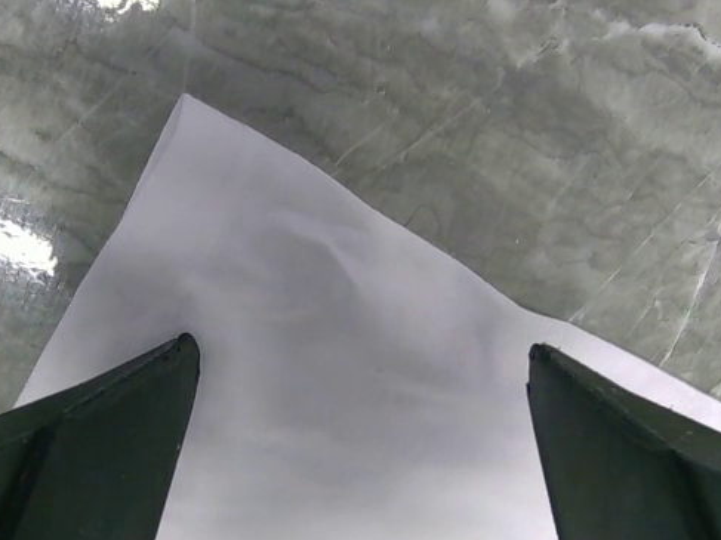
The depth at pixel x=430, y=413 is 0.182 metres.
The depth at pixel x=169, y=370 is 0.132 metres.
The depth at pixel x=74, y=318 is 0.144 metres.
The depth at pixel x=332, y=95 is 0.142 metres.
The depth at pixel x=467, y=120 is 0.153 metres.
The depth at pixel x=720, y=117 is 0.173 metres.
The estimated depth of pixel x=422, y=512 from the camera is 0.195 metres.
